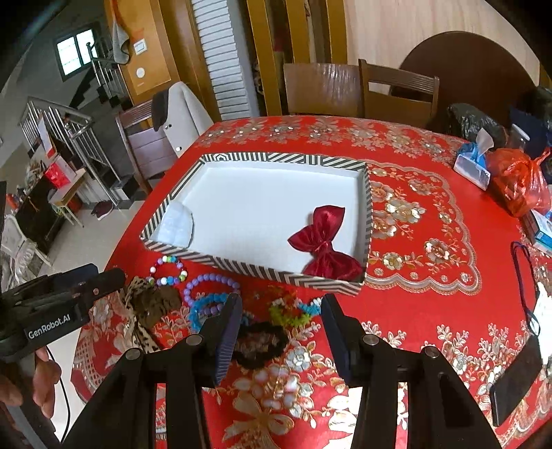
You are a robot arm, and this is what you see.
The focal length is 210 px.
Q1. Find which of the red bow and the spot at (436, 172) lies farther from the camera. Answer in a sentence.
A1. When the red bow and the spot at (436, 172) are compared by camera distance, the farther is the spot at (436, 172).

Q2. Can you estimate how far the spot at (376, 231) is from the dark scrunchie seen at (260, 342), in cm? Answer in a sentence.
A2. Measured point to point, the dark scrunchie seen at (260, 342) and the spot at (376, 231) are 21.5 centimeters apart.

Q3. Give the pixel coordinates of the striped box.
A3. (255, 267)

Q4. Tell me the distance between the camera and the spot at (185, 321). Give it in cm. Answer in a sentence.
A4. The range from the camera to the spot at (185, 321) is 23.9 centimeters.

